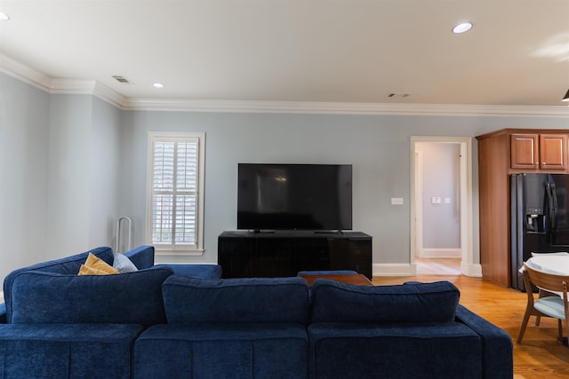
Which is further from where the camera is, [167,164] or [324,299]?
[167,164]

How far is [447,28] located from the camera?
2482 millimetres

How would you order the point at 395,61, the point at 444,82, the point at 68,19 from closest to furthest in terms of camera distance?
the point at 68,19 → the point at 395,61 → the point at 444,82

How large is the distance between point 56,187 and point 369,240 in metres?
4.31

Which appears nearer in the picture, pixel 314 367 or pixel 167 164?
pixel 314 367

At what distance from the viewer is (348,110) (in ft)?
15.0

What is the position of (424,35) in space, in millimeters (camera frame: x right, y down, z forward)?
(1283, -1410, 2594)

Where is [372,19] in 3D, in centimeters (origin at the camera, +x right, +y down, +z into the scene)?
(73, -142, 236)

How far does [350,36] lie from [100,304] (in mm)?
2770

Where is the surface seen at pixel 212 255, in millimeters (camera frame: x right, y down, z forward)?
(-1155, 1049, 4512)

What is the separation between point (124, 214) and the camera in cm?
449

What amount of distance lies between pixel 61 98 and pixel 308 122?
3.47 m

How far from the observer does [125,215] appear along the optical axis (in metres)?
4.50

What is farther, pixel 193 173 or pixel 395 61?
pixel 193 173

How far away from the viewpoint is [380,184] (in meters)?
4.62

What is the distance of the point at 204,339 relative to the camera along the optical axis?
3.93 ft

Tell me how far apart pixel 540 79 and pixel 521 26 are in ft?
5.22

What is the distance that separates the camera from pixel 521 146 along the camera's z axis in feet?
13.1

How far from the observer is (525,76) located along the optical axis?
11.3 ft

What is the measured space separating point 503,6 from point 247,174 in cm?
331

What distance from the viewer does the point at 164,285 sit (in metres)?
1.34

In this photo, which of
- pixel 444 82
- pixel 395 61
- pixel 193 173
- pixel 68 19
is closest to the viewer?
pixel 68 19

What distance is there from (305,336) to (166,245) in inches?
149
